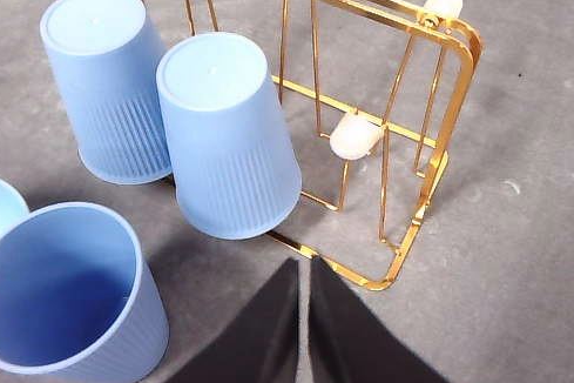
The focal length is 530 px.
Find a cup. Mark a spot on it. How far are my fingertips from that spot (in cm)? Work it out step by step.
Where the fingertips would meet: pixel (305, 274), depth ≈ 12.3 cm
Cup: pixel (63, 302), depth ≈ 31.9 cm
Ahead = object depth − fingertip depth = 31.9 − 12.3 = 19.6 cm
Right of the fingertips ≈ -14.3 cm
Down from the fingertips ≈ 6.3 cm
Distance = √(ahead² + right² + down²) = √(19.6² + (-14.3)² + 6.3²) = 25.1 cm
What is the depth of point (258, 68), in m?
0.27
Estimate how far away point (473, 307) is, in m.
0.34
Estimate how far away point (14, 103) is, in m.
0.46
